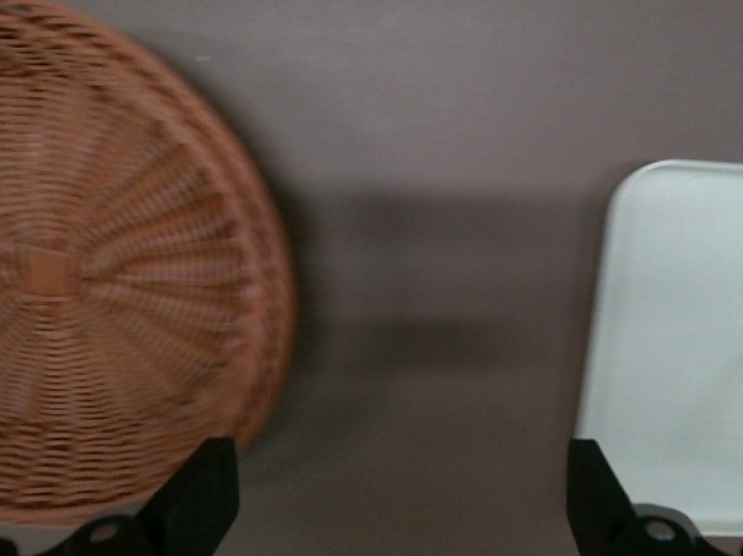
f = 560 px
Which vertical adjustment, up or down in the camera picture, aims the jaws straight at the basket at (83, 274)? up
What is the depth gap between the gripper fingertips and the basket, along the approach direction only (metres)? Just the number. 0.17
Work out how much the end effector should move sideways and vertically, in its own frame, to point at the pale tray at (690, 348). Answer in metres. right: 0.18; down: 0.04
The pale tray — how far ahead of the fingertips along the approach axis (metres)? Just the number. 0.21
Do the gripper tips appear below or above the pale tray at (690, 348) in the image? below
